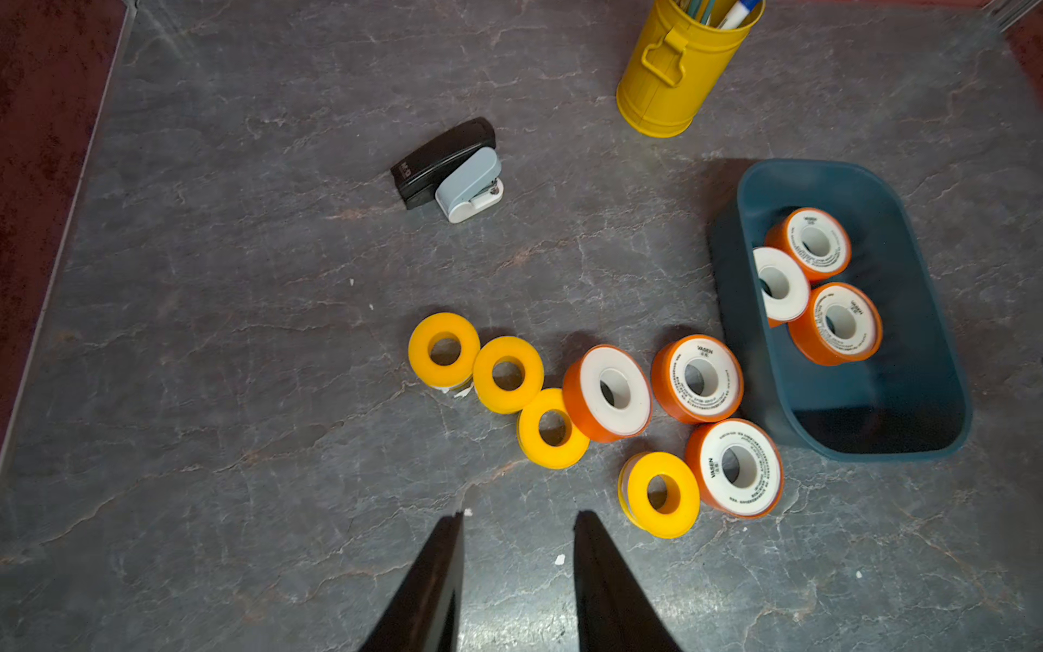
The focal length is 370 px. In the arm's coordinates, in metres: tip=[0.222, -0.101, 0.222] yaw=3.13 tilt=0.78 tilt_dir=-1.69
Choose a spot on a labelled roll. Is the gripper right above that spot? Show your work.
Labelled roll: pixel (747, 496)
Spot straight below the gripper: (490, 475)
Error right in the image ≈ 0.203 m
Error up in the image ≈ -0.016 m
Image right, in the arm's axes = (cos(yaw), sin(yaw)) = (cos(3.13), sin(3.13)) = (-1.000, 0.012)
Image up, in the arm's axes = (-sin(yaw), cos(yaw)) = (-0.012, -1.000)
Move = error right · image right + error up · image up = 0.203 · (-1.000, 0.012) + (-0.016) · (-0.012, -1.000) = (-0.203, 0.018) m
New position = tip + move = (0.222, -0.101) + (-0.203, 0.018) = (0.019, -0.083) m
Length of the move = √((-0.203)² + 0.018²) = 0.204 m
Lined up (within 0.02 m)? 0.204 ≥ 0.02, so no
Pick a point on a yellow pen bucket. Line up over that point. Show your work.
Yellow pen bucket: pixel (682, 55)
Spot straight below the gripper: (490, 475)
Error right in the image ≈ 0.158 m
Error up in the image ≈ 0.324 m
Image right, in the arm's axes = (cos(yaw), sin(yaw)) = (cos(3.13), sin(3.13)) = (-1.000, 0.012)
Image up, in the arm's axes = (-sin(yaw), cos(yaw)) = (-0.012, -1.000)
Move = error right · image right + error up · image up = 0.158 · (-1.000, 0.012) + 0.324 · (-0.012, -1.000) = (-0.162, -0.322) m
New position = tip + move = (0.222, -0.101) + (-0.162, -0.322) = (0.060, -0.423) m
Length of the move = √((-0.162)² + (-0.322)²) = 0.360 m
Lined up before moving (within 0.02 m)? 0.360 ≥ 0.02, so no
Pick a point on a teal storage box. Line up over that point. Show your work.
Teal storage box: pixel (888, 406)
Spot straight below the gripper: (490, 475)
Error right in the image ≈ 0.362 m
Error up in the image ≈ 0.052 m
Image right, in the arm's axes = (cos(yaw), sin(yaw)) = (cos(3.13), sin(3.13)) = (-1.000, 0.012)
Image up, in the arm's axes = (-sin(yaw), cos(yaw)) = (-0.012, -1.000)
Move = error right · image right + error up · image up = 0.362 · (-1.000, 0.012) + 0.052 · (-0.012, -1.000) = (-0.363, -0.048) m
New position = tip + move = (0.222, -0.101) + (-0.363, -0.048) = (-0.141, -0.149) m
Length of the move = √((-0.363)² + (-0.048)²) = 0.366 m
Lined up before moving (within 0.02 m)? 0.366 ≥ 0.02, so no
